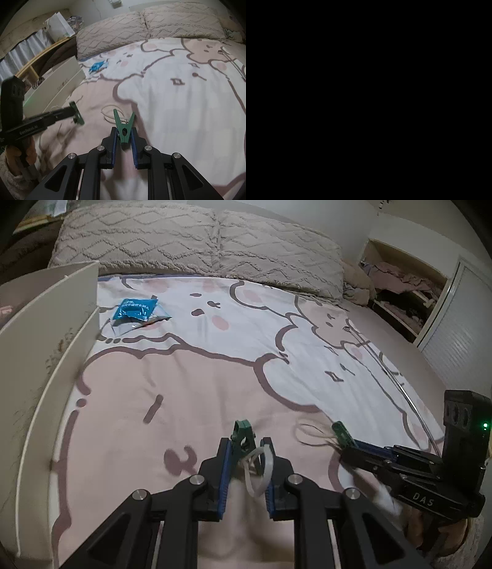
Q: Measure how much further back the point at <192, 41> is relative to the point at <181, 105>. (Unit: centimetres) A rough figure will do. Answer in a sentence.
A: The distance from the camera to the point at <192, 41> exceeds that to the point at <181, 105> by 13 cm.
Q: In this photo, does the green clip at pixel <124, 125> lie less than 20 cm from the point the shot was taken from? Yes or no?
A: yes
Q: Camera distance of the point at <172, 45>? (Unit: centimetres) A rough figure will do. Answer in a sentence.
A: The distance between the camera and the point at <172, 45> comes out to 29 cm.
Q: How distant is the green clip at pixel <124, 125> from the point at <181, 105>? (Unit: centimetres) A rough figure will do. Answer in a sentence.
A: distance from the point at <181, 105> to the green clip at pixel <124, 125> is roughly 9 cm
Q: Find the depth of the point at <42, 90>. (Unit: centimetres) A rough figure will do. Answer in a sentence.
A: The depth of the point at <42, 90> is 22 cm.
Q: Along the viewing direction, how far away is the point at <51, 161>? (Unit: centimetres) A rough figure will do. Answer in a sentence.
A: The point at <51, 161> is at a depth of 13 cm.
